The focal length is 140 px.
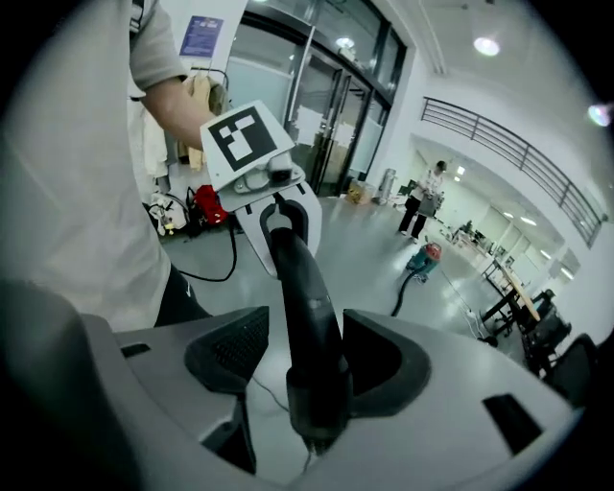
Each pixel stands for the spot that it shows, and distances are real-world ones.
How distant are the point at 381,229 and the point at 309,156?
1.881m

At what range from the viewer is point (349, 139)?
253.9 centimetres

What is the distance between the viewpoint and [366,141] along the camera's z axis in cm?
289.1

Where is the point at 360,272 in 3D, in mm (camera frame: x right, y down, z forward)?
(624, 358, 1491)

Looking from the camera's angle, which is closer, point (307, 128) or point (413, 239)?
point (307, 128)

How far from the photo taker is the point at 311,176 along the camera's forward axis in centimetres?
263.1

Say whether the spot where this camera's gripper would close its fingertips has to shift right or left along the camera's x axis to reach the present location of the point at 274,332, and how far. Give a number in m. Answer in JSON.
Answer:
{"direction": "left", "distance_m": 0.172}

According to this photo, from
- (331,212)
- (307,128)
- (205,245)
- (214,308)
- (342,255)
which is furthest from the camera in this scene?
(331,212)

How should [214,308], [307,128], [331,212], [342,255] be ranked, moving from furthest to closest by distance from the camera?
[331,212], [307,128], [342,255], [214,308]

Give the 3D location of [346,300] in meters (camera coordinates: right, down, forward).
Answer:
(0.382, 0.527, 1.174)

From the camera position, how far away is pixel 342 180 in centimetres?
313.2

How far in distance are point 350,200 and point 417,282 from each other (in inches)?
94.46

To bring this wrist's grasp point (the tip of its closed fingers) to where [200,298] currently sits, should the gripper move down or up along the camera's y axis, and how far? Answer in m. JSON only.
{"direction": "down", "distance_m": 0.376}

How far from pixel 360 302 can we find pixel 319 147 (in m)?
2.484

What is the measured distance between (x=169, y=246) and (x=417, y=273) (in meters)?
2.865

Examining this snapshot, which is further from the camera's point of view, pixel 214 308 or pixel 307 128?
pixel 307 128

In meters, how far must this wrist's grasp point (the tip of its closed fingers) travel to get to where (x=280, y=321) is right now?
0.956

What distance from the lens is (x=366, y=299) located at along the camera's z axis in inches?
47.86

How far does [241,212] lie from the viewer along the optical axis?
174mm

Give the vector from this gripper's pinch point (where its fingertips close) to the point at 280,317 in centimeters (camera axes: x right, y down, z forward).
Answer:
(-14.6, 48.9, 82.3)

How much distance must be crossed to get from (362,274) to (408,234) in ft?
7.270

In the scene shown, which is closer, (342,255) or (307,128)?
(342,255)

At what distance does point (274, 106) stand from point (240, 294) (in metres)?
2.255

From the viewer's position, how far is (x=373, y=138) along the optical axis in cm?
294.2

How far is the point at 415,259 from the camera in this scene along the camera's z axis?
1666 mm

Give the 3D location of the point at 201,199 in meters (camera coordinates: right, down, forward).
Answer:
(-0.970, -0.385, 1.211)

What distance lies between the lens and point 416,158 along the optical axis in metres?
4.283
